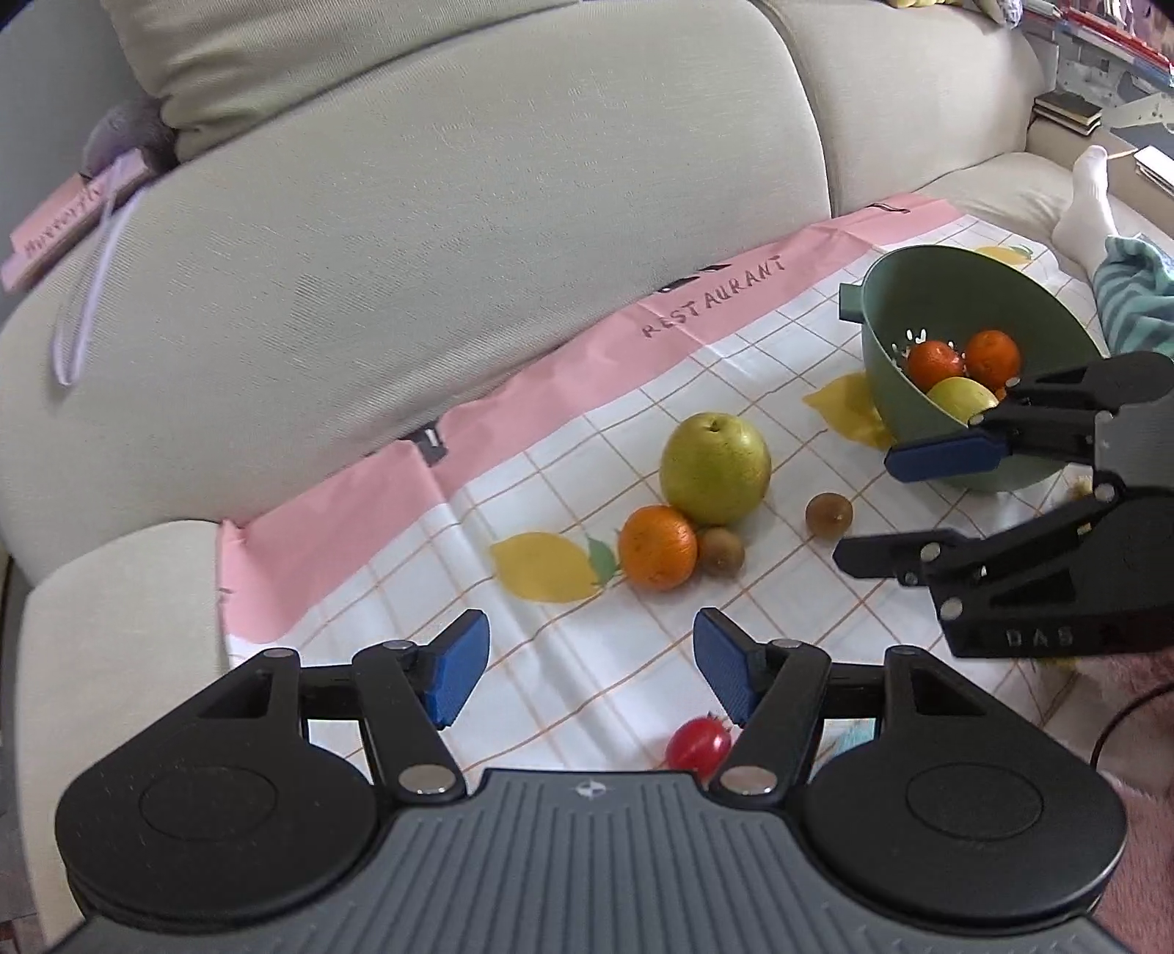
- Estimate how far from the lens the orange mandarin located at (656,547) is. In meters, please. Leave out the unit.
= 0.283
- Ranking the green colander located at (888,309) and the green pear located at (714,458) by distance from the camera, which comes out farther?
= green colander
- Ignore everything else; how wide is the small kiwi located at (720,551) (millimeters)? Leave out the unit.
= 25
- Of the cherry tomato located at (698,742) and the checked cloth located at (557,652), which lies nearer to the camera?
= cherry tomato
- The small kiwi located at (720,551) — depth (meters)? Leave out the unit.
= 0.288
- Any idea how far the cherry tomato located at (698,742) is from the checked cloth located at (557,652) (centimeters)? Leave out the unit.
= 9.1
